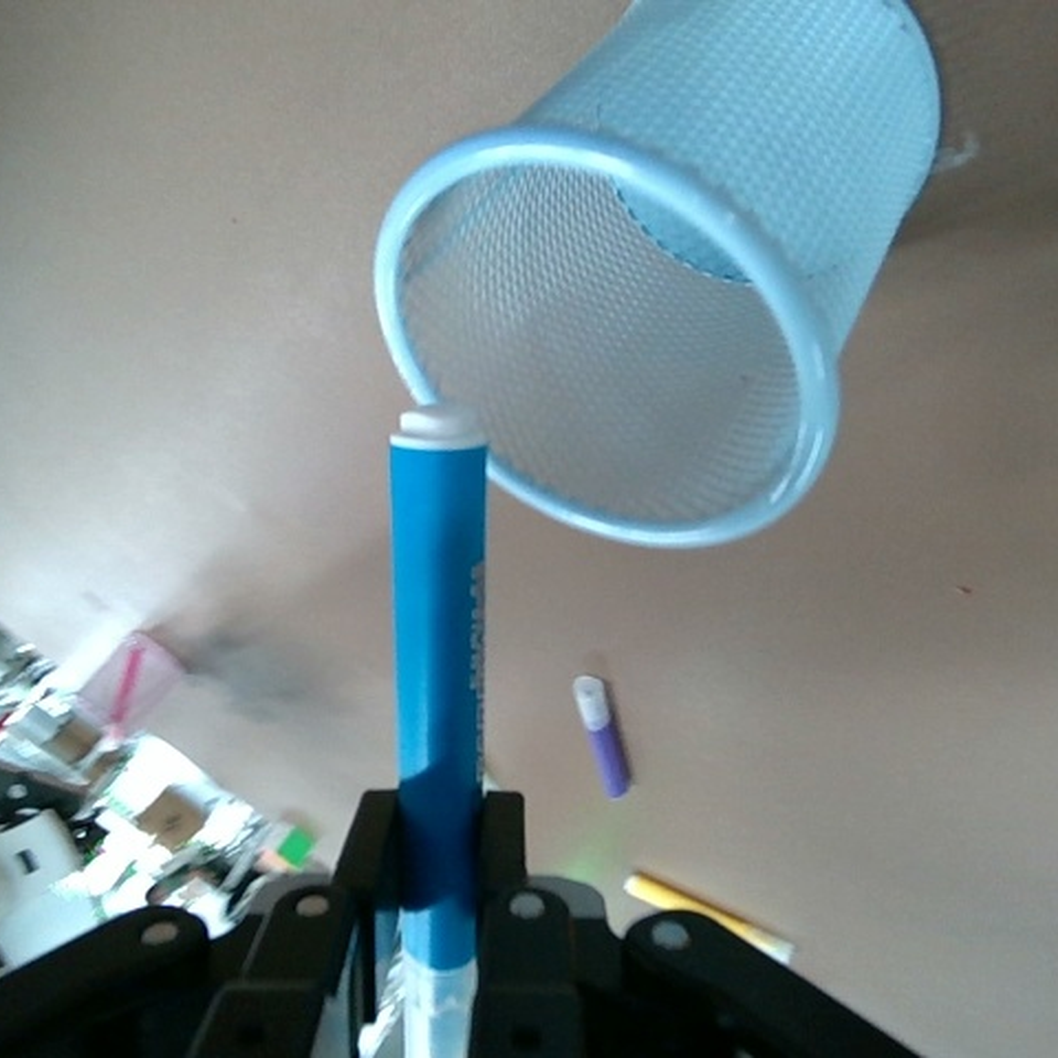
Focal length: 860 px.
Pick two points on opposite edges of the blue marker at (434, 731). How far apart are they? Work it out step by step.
Physical span ≈ 1.4 cm
Edges: (397, 731), (481, 731)
Span in pixels = 481 - 397 = 84 px
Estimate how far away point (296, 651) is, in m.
0.71
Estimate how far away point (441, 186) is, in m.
0.14
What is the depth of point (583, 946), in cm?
11.5
